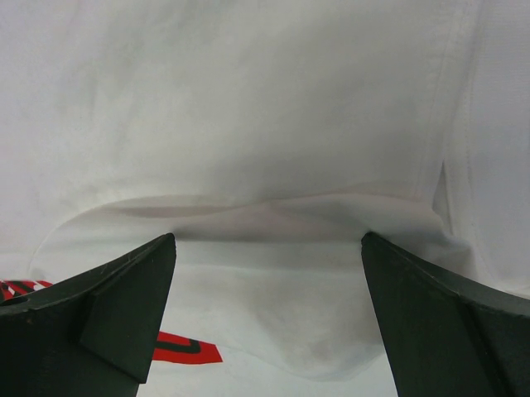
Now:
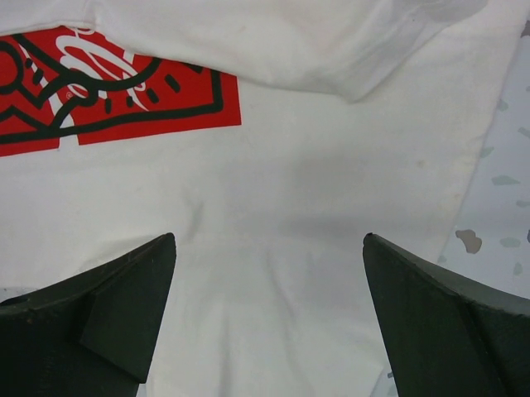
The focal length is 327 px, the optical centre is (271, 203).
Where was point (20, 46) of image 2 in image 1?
out of view
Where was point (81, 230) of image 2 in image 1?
hidden
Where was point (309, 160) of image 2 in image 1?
[280, 288]
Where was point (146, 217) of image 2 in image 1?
hidden
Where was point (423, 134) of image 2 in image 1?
hidden
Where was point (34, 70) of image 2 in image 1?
out of view
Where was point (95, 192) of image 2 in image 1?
hidden
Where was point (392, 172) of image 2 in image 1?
hidden
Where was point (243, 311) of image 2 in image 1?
out of view
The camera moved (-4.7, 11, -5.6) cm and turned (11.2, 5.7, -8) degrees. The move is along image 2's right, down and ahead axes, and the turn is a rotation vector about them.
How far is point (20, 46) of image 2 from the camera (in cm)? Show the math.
Match in image 1: out of view, so can't triangulate
Estimated depth ≈ 25.0 cm
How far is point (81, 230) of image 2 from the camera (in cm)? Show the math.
Match in image 1: hidden, so can't triangulate
Estimated depth ≈ 27.5 cm
